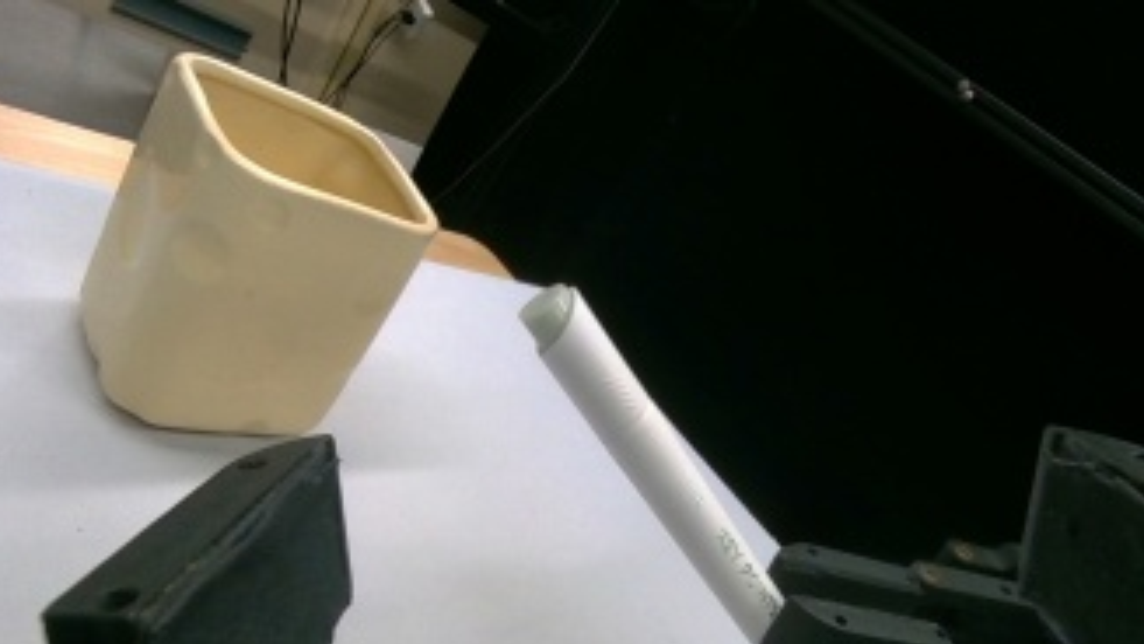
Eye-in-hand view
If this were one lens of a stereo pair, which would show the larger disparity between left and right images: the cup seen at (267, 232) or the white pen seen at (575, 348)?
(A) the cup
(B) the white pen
B
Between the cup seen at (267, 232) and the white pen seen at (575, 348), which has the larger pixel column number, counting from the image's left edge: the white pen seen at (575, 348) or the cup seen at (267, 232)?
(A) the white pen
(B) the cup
A
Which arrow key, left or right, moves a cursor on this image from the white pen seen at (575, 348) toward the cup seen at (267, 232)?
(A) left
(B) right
A
